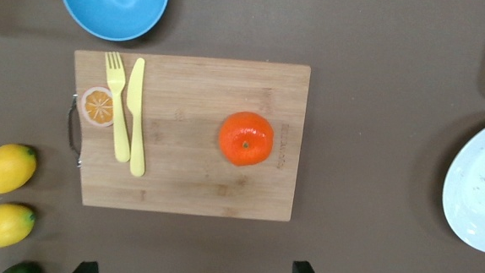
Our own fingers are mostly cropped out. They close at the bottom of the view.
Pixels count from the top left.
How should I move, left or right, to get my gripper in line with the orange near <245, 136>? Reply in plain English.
In the photo, the orange near <245, 136> is found to the right of the gripper.

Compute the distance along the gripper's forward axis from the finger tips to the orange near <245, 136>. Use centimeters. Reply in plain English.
The axial distance from the jaws to the orange near <245, 136> is 25.8 centimeters.

